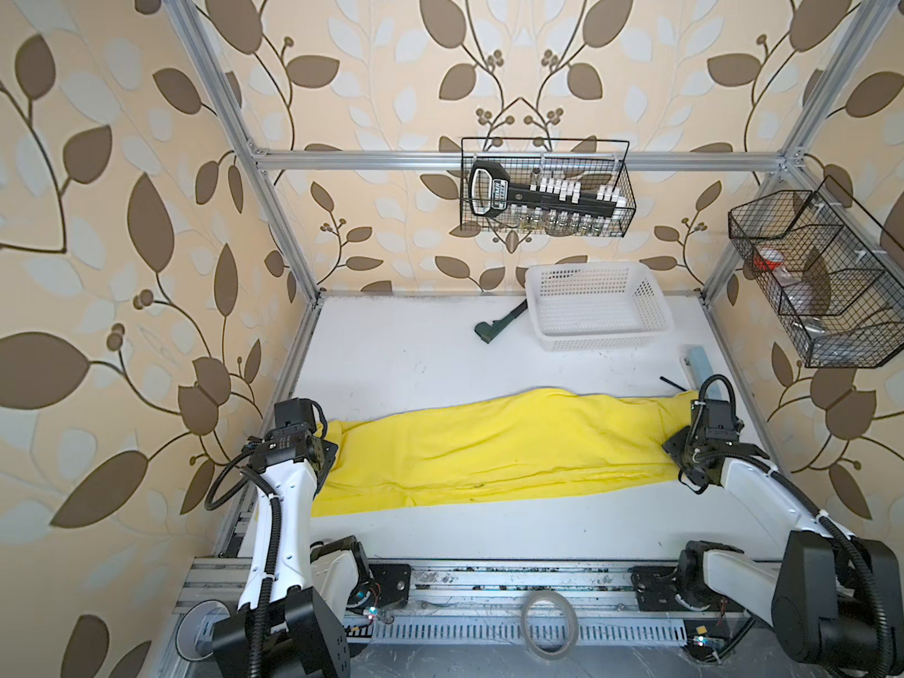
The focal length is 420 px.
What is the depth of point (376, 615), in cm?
71.8
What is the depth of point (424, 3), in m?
0.730
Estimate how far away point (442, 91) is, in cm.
84.1
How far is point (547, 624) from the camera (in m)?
0.722
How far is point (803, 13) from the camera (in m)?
0.740
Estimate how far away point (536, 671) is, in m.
0.678
